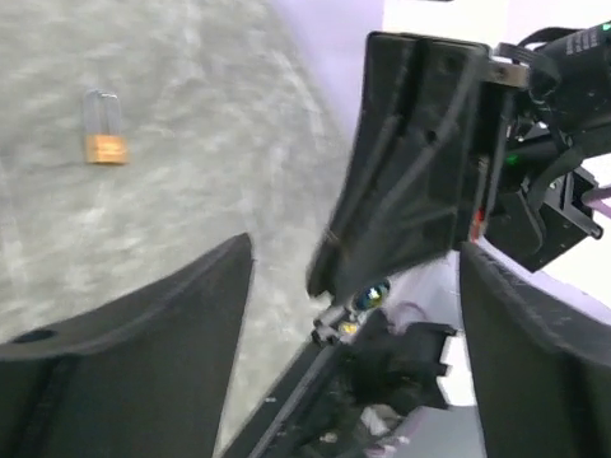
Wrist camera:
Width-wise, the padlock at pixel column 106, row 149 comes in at 3.0 cm.
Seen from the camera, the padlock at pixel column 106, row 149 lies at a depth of 45.3 cm.
